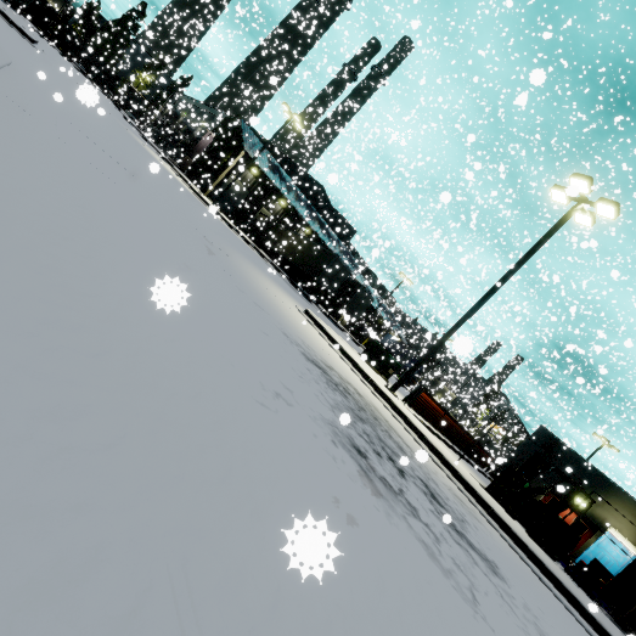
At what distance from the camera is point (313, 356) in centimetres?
813

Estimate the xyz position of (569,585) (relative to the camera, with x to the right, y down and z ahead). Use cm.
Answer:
(554, 592, 844)

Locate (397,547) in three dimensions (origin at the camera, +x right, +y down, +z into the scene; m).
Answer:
(0.62, 1.81, 3.00)

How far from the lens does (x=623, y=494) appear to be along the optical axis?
2246 cm

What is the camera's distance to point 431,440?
34.7 ft

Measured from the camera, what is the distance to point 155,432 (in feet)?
5.95

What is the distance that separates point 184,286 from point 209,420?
0.97m

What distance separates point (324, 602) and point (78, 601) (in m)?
1.15

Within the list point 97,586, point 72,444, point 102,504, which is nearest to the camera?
point 97,586

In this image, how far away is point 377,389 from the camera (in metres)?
12.3

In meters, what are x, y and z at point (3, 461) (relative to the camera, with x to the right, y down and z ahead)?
(-0.93, 0.43, 1.12)

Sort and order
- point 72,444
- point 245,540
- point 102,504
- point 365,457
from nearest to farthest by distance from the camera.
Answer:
point 102,504
point 72,444
point 245,540
point 365,457

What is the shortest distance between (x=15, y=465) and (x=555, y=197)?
717 inches

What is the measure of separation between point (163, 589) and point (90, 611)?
0.25 meters

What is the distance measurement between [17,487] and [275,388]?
2.89 m

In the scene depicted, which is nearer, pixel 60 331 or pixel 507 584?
pixel 60 331

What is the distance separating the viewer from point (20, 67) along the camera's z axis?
29.8ft

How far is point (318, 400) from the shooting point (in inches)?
199

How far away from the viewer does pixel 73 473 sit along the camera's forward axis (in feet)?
4.18

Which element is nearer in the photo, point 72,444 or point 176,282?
point 72,444

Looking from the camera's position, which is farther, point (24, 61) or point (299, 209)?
point (299, 209)

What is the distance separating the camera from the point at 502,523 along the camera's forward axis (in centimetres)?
876

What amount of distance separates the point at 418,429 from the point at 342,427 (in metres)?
6.80
